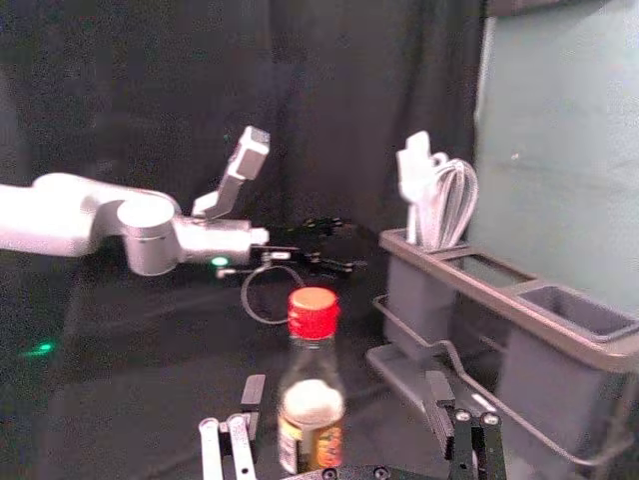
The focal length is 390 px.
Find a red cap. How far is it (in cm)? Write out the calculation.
Location: (314, 309)
Opposite edges: (314, 287), (314, 339)
Span in the image = 339 - 287 = 52 px
Actual span ≈ 3.4 cm
Depth = focal length · actual span / span in the image = 390 · 3.4 / 52 = 25.5 cm
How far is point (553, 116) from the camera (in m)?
0.782
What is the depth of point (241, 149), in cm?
39.8
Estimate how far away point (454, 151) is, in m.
0.953
